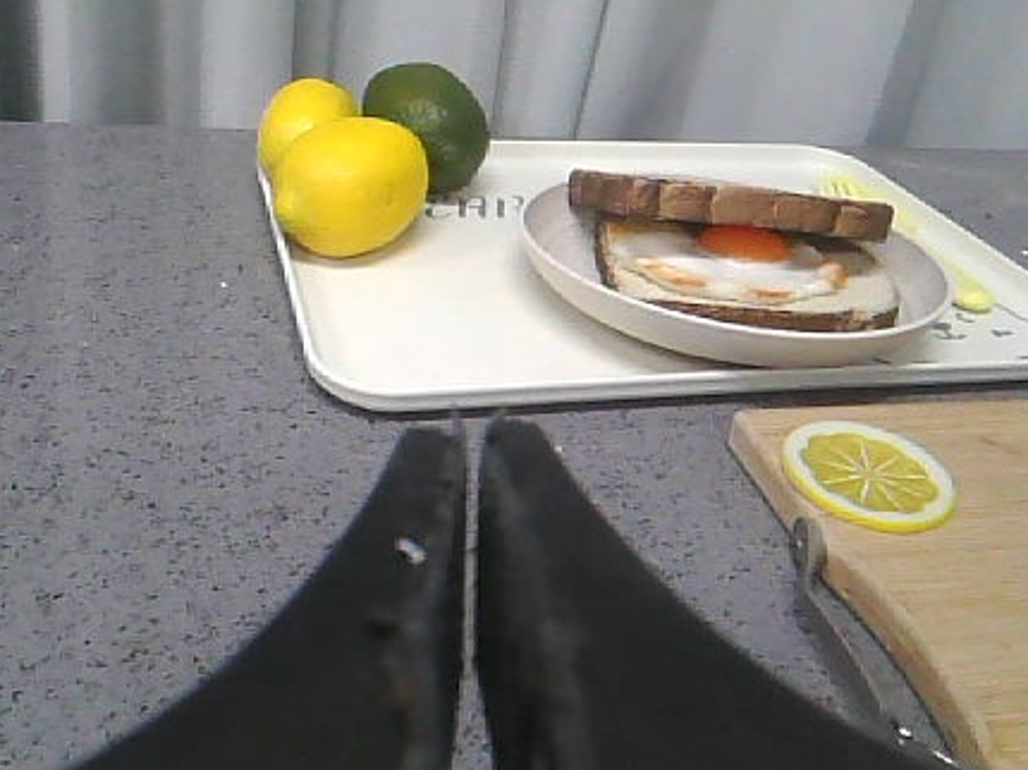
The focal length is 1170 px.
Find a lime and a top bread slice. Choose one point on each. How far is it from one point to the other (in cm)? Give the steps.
Lime: pixel (421, 96), depth ≈ 61.2 cm
Top bread slice: pixel (627, 197), depth ≈ 52.1 cm
Offset in the image plane ≈ 11.0 cm
Depth offset = 61.2 - 52.1 = 9.1 cm
Straight-line distance = √(offset in the image plane² + depth offset²) = √(11.0² + 9.1²) = 14.3 cm
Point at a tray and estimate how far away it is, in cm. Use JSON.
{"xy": [443, 319], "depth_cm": 51.7}
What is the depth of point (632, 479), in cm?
42.7
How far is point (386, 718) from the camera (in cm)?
6.9
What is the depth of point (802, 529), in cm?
39.0
